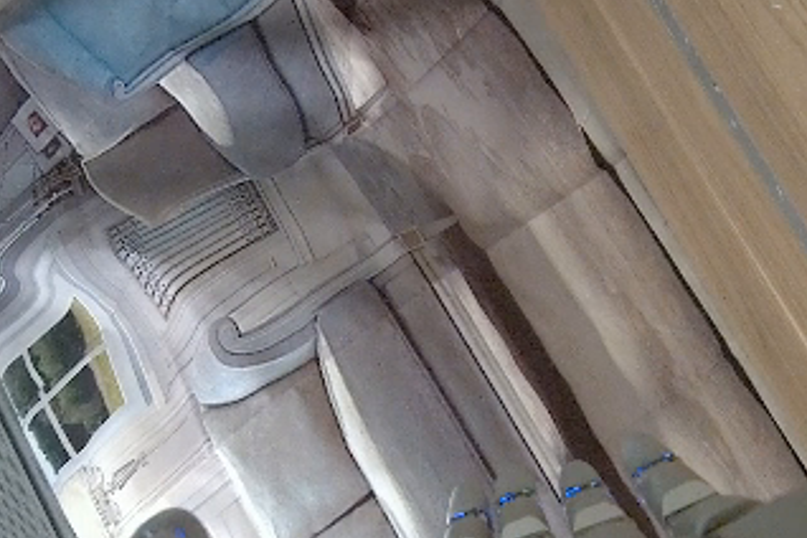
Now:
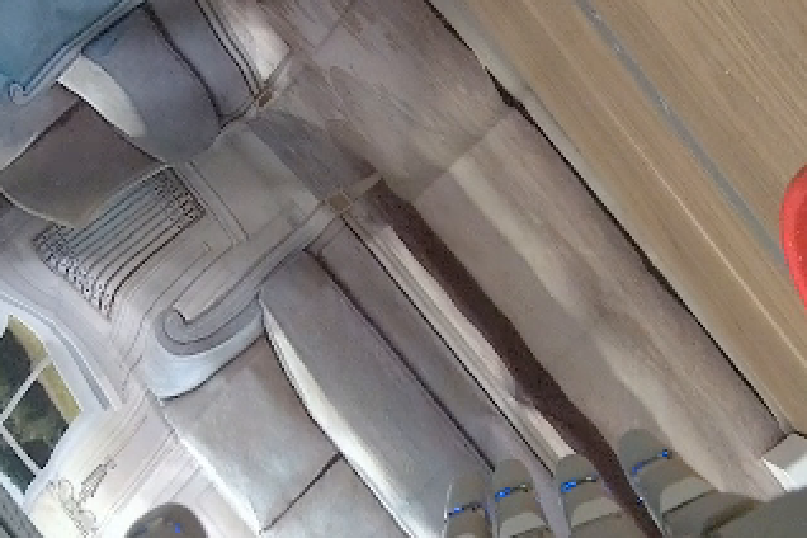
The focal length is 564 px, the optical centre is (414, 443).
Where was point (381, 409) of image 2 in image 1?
[422, 456]
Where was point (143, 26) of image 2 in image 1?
[248, 42]
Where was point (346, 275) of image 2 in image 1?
[406, 313]
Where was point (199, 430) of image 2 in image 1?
[234, 443]
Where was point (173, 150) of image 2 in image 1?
[257, 164]
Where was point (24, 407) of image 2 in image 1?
[71, 389]
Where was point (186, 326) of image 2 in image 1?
[239, 337]
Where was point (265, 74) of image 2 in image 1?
[358, 103]
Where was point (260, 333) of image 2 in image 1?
[311, 357]
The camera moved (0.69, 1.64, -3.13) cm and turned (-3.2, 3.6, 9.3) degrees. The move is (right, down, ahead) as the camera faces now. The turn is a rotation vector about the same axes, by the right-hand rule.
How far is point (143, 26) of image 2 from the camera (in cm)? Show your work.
In image 1: (248, 42)
Lens distortion: small, but non-square pixels can throw off triangulation
Estimated depth ≈ 69.8 cm
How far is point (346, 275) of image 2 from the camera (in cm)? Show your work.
In image 1: (406, 313)
Lens distortion: small, but non-square pixels can throw off triangulation
Estimated depth ≈ 65.1 cm
